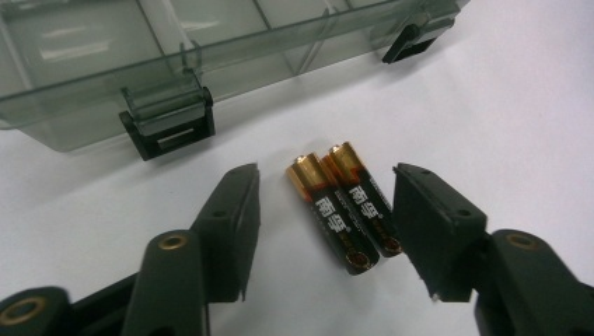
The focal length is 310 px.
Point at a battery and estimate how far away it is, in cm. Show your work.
Position in the image: (310, 175)
Edges: (299, 156), (367, 269)
Span in the image = √((367 − 299)² + (269 − 156)²) = 132 px
Physical span ≈ 5.0 cm
Distance from the camera = focal length × physical span ÷ span in the image = 310 × 5.0 ÷ 132 = 11.7 cm
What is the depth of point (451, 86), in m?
0.168
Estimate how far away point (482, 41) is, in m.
0.186
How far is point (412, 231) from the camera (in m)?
0.085
